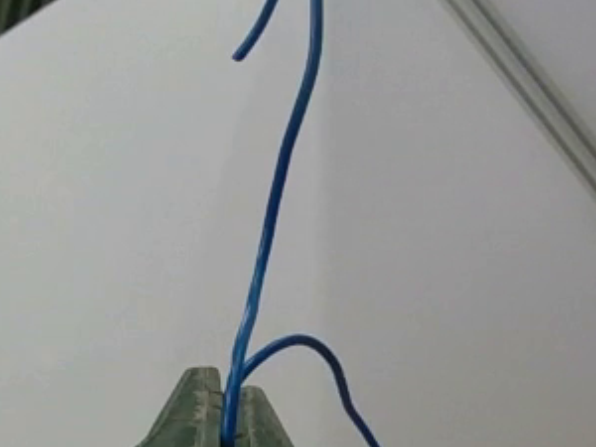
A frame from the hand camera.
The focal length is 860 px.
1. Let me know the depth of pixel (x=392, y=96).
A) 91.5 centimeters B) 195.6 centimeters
A
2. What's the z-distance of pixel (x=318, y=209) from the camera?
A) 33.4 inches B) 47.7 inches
A
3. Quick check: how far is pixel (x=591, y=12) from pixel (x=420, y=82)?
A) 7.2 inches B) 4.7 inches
A
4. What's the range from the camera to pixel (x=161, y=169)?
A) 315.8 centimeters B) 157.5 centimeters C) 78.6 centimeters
C
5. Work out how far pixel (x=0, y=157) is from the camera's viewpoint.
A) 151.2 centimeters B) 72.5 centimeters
B
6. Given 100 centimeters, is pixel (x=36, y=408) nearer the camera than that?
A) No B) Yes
B
